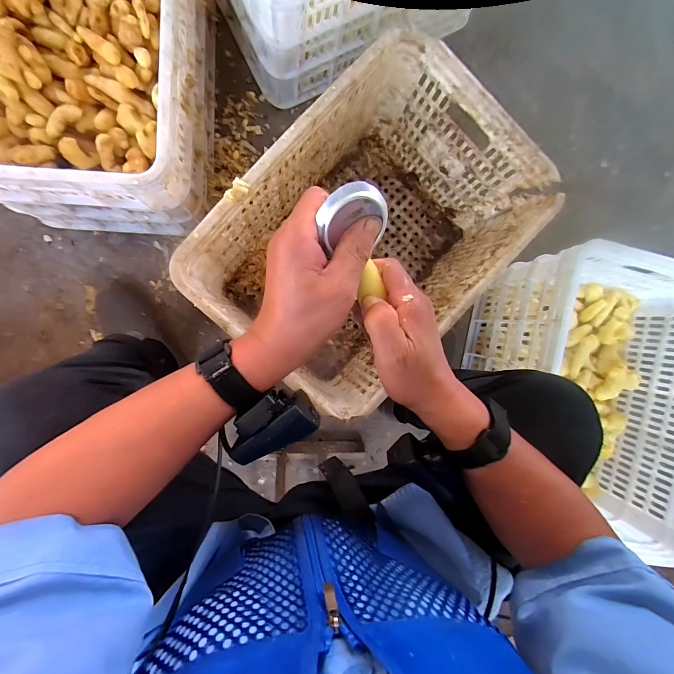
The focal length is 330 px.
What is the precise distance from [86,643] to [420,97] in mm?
739

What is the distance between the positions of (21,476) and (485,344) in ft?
2.585

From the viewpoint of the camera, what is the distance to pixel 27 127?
51.4 cm

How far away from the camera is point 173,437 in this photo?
23.2 cm

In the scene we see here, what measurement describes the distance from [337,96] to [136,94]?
336 mm

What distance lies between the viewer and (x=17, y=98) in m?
0.497

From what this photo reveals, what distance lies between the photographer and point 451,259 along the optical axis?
721mm

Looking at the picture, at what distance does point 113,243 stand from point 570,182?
3.814 ft

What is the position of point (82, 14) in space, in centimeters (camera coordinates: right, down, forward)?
(-39.9, -50.6, 52.1)

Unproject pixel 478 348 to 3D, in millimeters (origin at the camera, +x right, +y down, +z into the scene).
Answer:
(342, 29, 801)

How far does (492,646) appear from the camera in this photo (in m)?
0.209

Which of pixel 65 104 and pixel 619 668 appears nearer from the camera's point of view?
pixel 619 668

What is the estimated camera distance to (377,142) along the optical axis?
2.451 feet

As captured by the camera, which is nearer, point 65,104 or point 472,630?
point 472,630

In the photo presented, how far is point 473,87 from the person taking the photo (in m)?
0.503

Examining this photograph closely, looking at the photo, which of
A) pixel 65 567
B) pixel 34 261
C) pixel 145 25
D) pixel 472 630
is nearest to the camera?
pixel 65 567

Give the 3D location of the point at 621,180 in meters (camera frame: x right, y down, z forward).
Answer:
(0.732, -0.402, 0.855)

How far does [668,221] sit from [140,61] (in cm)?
115.6

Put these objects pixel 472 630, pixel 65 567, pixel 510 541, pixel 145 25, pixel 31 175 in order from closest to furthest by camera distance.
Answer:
pixel 65 567 → pixel 472 630 → pixel 510 541 → pixel 31 175 → pixel 145 25

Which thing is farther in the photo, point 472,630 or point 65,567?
point 472,630

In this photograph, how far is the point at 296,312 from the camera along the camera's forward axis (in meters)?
0.233

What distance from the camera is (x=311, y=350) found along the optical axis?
24.4 cm

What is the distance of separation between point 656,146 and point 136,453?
1.191m
